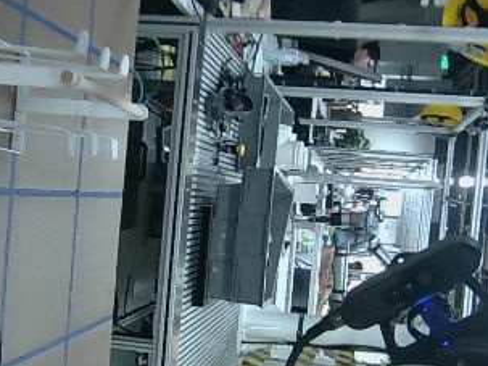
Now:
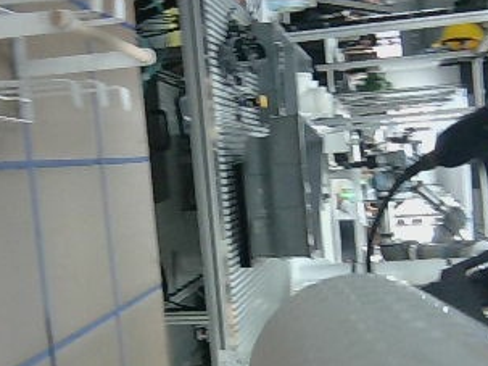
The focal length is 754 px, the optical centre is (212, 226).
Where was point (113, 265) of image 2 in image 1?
[71, 294]
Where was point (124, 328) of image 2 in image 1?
[71, 355]
